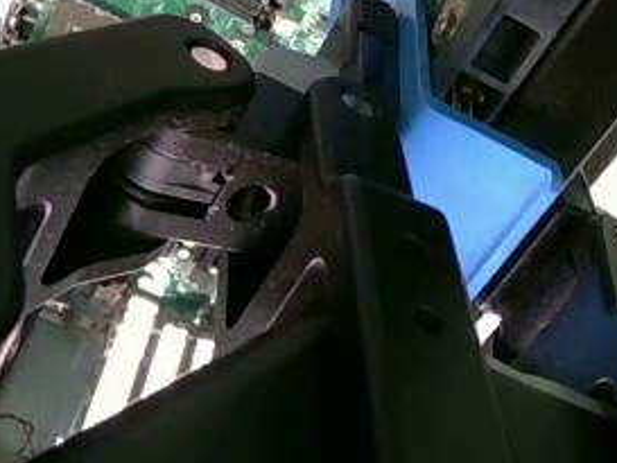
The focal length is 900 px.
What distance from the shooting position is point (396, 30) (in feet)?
0.502

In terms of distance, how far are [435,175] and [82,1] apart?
31.5cm

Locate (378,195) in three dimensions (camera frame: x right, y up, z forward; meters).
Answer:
(0.008, 0.004, 0.097)

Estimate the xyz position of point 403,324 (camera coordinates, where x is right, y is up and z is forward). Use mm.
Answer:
(9, -8, 81)

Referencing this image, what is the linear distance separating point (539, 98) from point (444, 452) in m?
0.080

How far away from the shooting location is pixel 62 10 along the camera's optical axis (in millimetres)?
411

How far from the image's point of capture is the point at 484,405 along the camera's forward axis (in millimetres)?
77

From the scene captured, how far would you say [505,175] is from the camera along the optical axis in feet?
0.428

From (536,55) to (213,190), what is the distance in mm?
55

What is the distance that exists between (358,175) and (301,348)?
2.8cm

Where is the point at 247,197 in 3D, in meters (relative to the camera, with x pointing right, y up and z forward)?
(-0.007, 0.004, 0.113)

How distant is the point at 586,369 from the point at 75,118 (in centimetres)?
6.7

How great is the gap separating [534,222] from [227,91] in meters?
0.052

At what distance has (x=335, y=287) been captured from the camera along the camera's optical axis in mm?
89

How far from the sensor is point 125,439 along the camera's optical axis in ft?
0.228

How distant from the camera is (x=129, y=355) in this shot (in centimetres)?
47.4

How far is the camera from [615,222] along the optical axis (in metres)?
0.130

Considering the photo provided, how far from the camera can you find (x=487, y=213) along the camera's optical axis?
0.134 m
